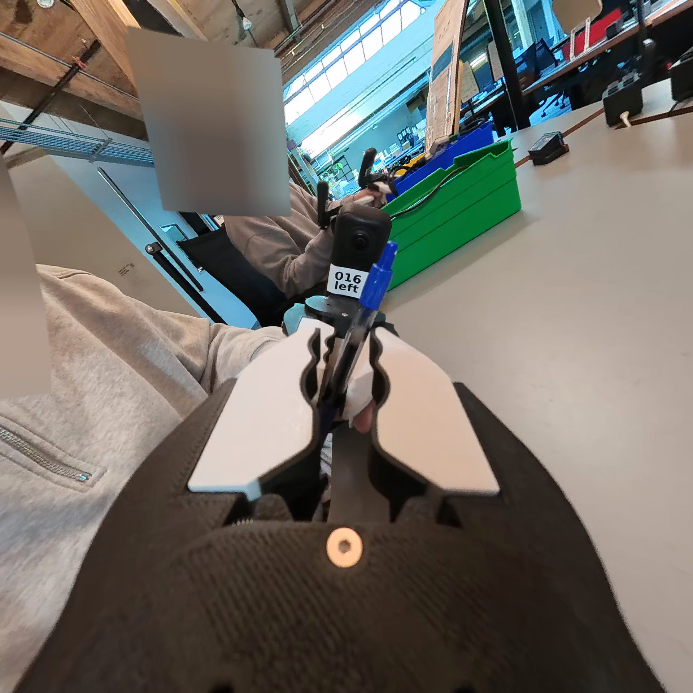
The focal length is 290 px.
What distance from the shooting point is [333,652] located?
4.0 centimetres

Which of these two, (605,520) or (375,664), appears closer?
(375,664)

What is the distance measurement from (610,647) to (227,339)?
1.462 ft

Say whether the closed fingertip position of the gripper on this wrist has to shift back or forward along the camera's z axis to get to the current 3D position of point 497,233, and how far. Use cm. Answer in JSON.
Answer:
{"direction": "forward", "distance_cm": 30.4}

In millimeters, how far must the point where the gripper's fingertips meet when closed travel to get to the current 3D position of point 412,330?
233

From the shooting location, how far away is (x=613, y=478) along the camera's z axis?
0.142m

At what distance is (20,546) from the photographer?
0.554 ft

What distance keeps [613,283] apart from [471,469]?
26.7 cm

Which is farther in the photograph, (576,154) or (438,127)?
(438,127)

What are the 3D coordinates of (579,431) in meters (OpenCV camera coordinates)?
(0.134, 0.049, 0.167)

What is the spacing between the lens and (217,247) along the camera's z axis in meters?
1.222

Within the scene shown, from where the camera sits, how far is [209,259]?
3.752 feet

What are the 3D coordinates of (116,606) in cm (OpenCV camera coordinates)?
(-3.6, 4.1, 4.6)

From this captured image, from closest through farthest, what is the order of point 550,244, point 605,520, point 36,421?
point 605,520 → point 36,421 → point 550,244

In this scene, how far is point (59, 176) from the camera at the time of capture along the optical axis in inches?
128.33

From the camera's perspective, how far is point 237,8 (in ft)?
12.063

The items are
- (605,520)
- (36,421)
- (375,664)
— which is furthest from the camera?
(36,421)

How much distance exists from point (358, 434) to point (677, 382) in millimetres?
213

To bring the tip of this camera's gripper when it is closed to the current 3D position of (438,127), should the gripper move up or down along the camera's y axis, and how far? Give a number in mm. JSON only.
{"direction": "up", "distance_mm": 843}

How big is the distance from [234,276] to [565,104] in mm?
6009

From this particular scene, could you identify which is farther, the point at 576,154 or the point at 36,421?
the point at 576,154

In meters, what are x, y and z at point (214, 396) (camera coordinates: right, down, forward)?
(-0.040, 0.015, 0.088)

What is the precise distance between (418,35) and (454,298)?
7.106m

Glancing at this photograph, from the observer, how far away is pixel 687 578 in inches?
4.23

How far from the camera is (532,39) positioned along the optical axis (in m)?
4.430

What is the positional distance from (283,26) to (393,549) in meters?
7.008

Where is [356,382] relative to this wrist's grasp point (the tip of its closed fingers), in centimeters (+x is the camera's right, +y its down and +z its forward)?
(0.6, 2.7, 1.7)
